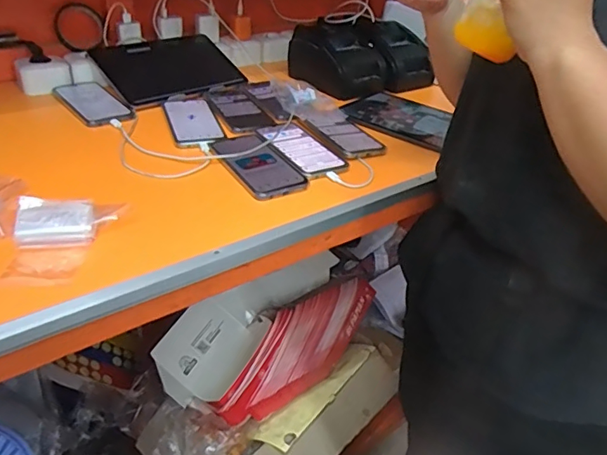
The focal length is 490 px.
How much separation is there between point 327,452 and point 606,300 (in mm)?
637

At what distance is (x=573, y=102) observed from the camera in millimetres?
380

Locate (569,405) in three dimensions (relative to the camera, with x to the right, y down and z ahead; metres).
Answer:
(0.299, 0.200, 0.553)

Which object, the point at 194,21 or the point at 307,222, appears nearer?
the point at 307,222

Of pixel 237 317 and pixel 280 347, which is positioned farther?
pixel 237 317

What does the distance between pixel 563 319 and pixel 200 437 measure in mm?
669

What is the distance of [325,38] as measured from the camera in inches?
39.93

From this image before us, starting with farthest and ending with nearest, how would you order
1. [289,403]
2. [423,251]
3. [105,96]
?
[289,403] → [105,96] → [423,251]

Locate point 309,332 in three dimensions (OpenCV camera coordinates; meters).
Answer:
(0.013, 0.214, 1.001)

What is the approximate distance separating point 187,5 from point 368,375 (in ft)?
2.860

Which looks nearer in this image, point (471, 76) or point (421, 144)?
point (471, 76)

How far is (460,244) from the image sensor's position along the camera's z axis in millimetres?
606

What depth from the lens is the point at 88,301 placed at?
0.460 m

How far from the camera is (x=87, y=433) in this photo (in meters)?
0.980

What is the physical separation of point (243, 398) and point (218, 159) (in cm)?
45.0

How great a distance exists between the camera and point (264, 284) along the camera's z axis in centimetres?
112.1

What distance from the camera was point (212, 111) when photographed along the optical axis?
852mm

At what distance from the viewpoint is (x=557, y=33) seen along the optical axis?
376 mm

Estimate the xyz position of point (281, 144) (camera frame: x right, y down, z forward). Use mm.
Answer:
(-34, -128, 756)

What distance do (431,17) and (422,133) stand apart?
28.4 centimetres

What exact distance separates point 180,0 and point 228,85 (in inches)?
8.20

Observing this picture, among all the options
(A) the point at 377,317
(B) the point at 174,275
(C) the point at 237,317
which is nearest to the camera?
(B) the point at 174,275

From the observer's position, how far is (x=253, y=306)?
112.0 centimetres
